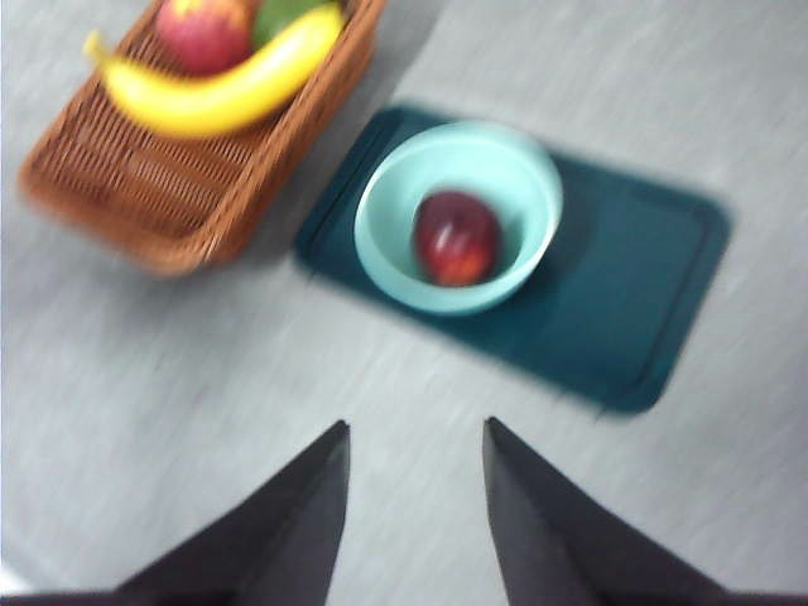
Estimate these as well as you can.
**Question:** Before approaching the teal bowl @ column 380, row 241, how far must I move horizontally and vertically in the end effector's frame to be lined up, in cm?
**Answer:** Left by 2.1 centimetres and down by 2.2 centimetres

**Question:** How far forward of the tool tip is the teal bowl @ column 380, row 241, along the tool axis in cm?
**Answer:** ~24.1 centimetres

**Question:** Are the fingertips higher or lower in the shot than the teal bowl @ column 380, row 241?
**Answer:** Lower

